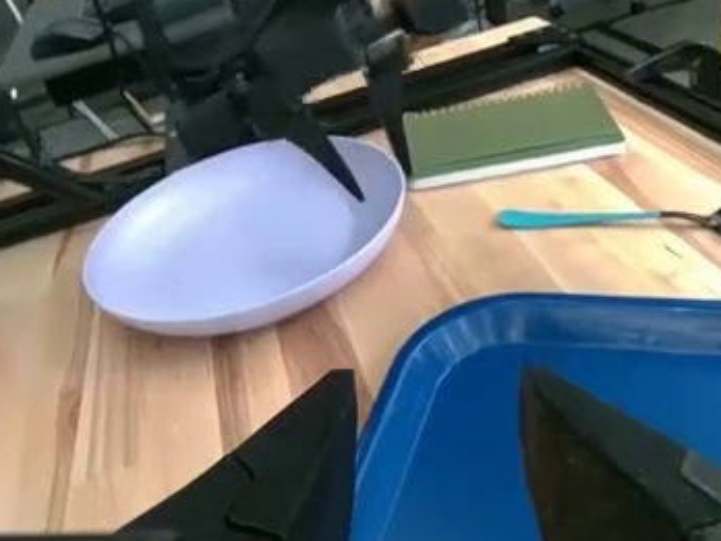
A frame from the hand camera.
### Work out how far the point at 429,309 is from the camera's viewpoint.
43.0 cm

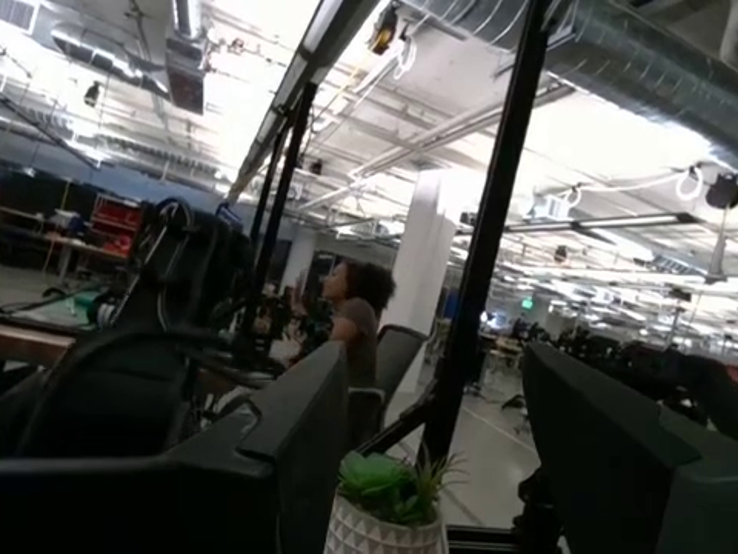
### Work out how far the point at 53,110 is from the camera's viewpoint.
510.3 cm

